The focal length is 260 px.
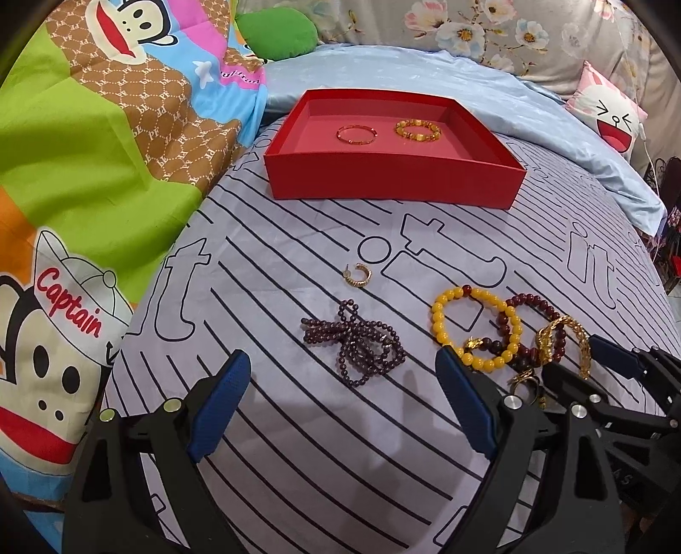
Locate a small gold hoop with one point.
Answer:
(359, 275)

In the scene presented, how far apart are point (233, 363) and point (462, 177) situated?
220 mm

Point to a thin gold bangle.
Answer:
[356,134]

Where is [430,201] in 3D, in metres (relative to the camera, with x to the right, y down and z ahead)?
(0.084, -0.071, 0.227)

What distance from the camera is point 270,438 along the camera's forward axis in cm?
12.1

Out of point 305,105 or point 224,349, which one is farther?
point 305,105

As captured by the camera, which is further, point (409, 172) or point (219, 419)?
point (409, 172)

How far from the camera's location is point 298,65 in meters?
0.543

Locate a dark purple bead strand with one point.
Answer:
[362, 347]

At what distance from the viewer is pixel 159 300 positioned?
0.170 metres

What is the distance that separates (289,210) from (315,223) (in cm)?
3.2

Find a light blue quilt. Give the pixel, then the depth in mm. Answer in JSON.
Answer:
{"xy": [425, 72], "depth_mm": 516}

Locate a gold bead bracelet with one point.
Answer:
(417, 129)

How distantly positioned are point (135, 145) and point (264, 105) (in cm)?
24.2

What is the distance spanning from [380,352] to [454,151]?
28.6cm

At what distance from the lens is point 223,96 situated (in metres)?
0.337

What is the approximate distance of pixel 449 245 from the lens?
197 millimetres

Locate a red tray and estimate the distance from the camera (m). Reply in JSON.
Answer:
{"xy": [392, 181], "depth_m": 0.212}

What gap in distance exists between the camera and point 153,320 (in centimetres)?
16.1

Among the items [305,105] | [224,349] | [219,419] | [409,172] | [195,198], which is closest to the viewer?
[219,419]

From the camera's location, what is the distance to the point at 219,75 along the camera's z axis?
1.116 ft

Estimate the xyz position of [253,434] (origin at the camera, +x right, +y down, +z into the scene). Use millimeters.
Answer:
(-49, 88, 122)

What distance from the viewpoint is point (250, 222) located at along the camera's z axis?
0.708 ft
